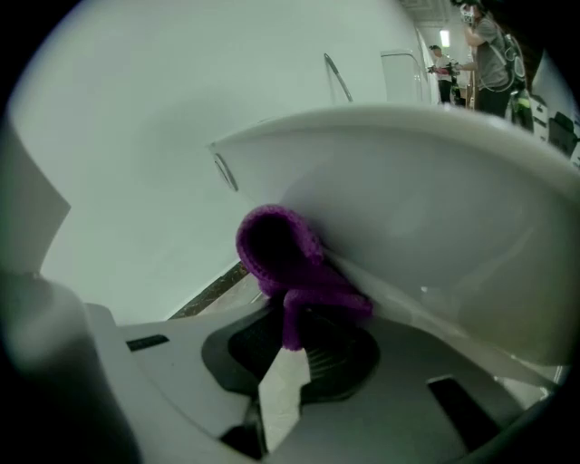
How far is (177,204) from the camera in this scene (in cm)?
35.8

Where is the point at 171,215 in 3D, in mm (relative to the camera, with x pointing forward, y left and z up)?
(358, 382, 53)

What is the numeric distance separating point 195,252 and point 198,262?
0.152 ft

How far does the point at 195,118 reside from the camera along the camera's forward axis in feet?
0.932

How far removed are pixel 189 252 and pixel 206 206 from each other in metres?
0.186

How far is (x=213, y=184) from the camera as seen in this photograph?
40.6cm

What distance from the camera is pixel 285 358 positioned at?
35.1cm

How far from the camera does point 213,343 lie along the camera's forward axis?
4.3 cm

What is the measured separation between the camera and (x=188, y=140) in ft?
0.993

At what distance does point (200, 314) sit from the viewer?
0.543m

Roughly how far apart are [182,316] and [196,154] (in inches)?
27.53

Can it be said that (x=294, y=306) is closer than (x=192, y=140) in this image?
Yes

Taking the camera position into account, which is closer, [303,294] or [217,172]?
[303,294]

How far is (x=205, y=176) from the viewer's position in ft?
1.246

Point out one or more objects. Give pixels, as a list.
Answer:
- toilet (435,209)
- purple cloth (276,244)

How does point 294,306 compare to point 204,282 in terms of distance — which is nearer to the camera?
point 294,306

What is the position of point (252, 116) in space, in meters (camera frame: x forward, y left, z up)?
(0.376, 0.129, 0.394)

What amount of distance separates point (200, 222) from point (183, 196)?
10.7 cm
